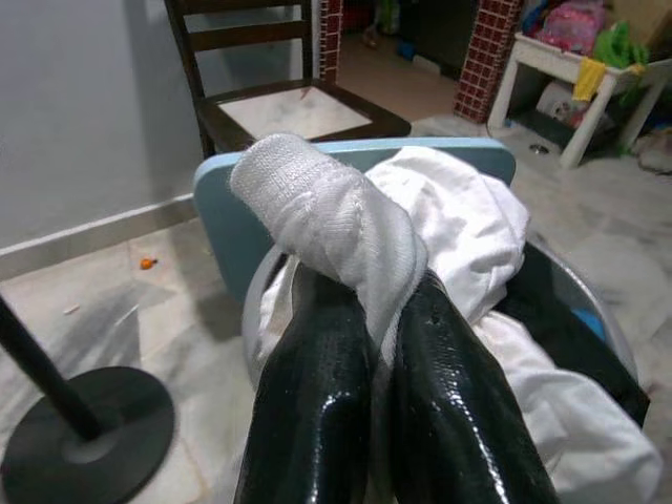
Estimate the distance between the camera and the white garment at <315, 200>. Measure in cm. Answer: 7.4
Estimate the distance between the camera and the point at <345, 207>. Measure in cm. Answer: 7.2
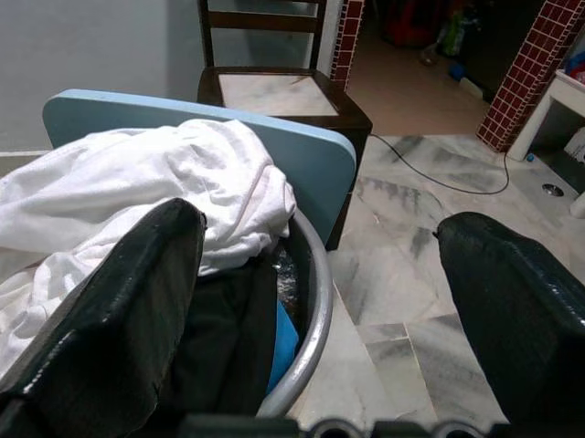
Estimate the distance between the camera and the metal basin at <307, 315>. Measure in cm. Answer: 32.5
Estimate the distance between the camera and the point at <526, 347>. Measure in cm. Answer: 6.7
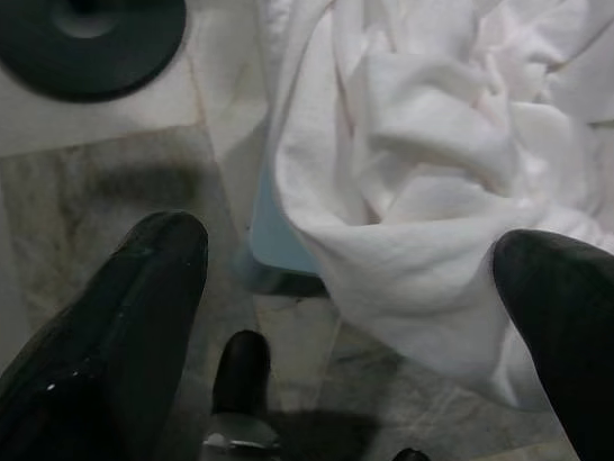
Estimate the distance between the camera and the hanging white cloth at <415, 171>. Measure in cm. Answer: 11.2
Estimate the distance between the camera and the point at <306, 129>. Measure in cm. Answer: 12.2
